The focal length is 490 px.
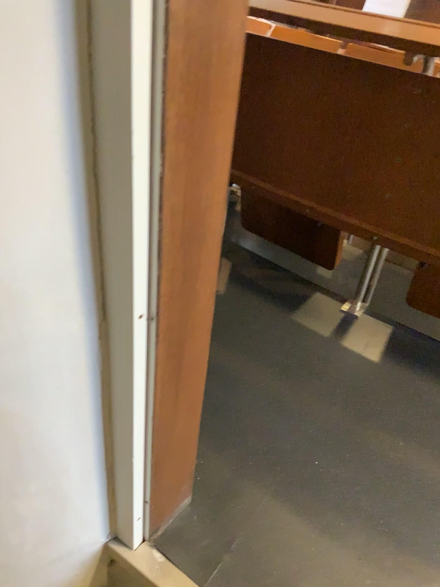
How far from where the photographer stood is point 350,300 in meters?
1.61

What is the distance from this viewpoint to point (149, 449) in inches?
28.5

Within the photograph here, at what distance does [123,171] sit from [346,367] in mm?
1002

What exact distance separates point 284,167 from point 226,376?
2.12 feet

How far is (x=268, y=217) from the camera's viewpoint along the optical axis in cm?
171

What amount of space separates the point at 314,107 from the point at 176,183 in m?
0.94

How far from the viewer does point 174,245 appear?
532mm

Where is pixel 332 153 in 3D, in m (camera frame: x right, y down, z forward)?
(0.31, -0.36, 1.32)

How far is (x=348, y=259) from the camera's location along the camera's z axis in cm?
243

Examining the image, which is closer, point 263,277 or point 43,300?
point 43,300

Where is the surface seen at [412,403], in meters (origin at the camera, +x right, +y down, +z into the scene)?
(0.49, 0.29, 1.23)

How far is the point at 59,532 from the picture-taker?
0.80m

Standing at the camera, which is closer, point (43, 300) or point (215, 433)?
point (43, 300)

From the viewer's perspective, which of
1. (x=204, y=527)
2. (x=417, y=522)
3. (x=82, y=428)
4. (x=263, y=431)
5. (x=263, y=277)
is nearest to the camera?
(x=82, y=428)

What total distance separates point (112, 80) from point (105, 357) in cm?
33

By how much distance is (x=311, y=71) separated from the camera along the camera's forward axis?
125cm

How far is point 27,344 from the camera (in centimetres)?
56

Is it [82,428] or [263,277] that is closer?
[82,428]

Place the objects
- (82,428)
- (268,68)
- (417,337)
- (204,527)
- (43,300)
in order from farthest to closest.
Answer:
(417,337)
(268,68)
(204,527)
(82,428)
(43,300)

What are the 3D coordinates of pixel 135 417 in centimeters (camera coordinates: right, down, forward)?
(-12, 18, 68)

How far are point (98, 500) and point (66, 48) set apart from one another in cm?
67

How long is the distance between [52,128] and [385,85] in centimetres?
95

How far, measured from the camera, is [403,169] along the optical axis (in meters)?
1.22
